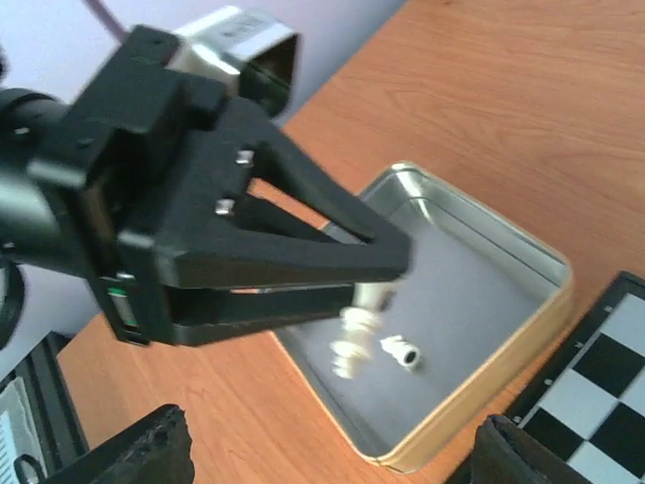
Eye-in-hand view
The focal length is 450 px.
Measured along the approach axis, the fingertips are short of the board seen at (613,401) by 0.137m.
The left-right offset of the board seen at (613,401) with respect to the end effector is 0.168m right.
